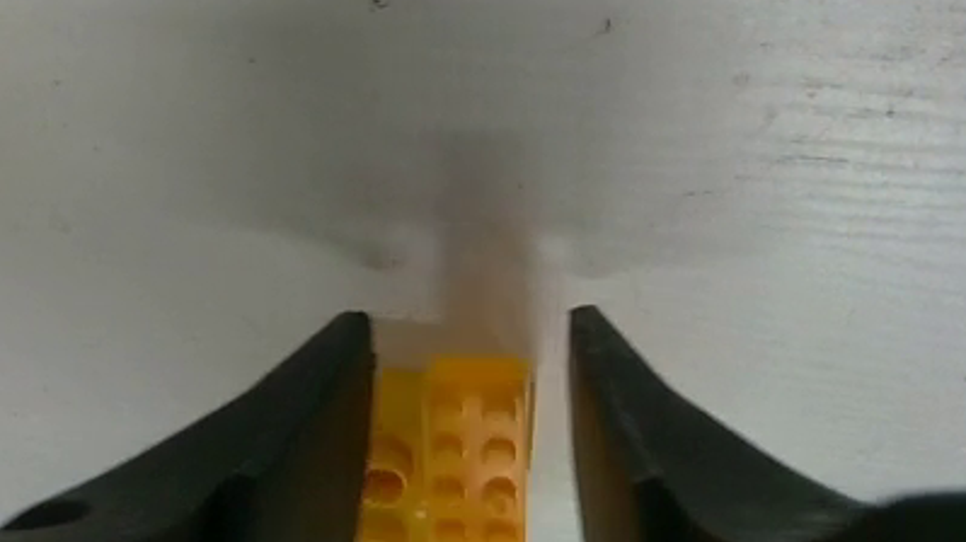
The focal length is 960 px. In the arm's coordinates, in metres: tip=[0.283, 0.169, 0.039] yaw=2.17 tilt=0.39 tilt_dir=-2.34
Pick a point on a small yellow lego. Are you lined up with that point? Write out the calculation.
Small yellow lego: pixel (444, 465)
Spot straight below the gripper: (480, 272)
Error right in the picture ~ -0.004 m
Error up in the picture ~ -0.025 m
Picture right, in the arm's axes = (cos(yaw), sin(yaw)) = (cos(2.17), sin(2.17)) = (-0.564, 0.826)
Picture up, in the arm's axes = (-sin(yaw), cos(yaw)) = (-0.826, -0.564)
Move = error right * picture right + error up * picture up = -0.004 * (-0.564, 0.826) + (-0.025) * (-0.826, -0.564) = (0.023, 0.011) m
Target = tip + move = (0.283, 0.169) + (0.023, 0.011) = (0.306, 0.180) m
Length of the move = sqrt(0.023**2 + 0.011**2) = 0.025 m
Lined up (within 0.02 m)? 0.025 >= 0.02, so no
